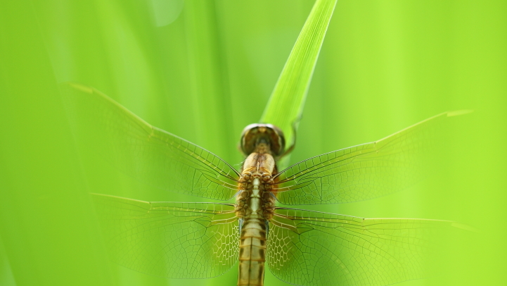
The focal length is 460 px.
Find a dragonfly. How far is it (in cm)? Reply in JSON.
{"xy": [264, 213], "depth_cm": 7.6}
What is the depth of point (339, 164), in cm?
7.2
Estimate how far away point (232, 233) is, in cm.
7.7
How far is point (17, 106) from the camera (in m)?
0.051
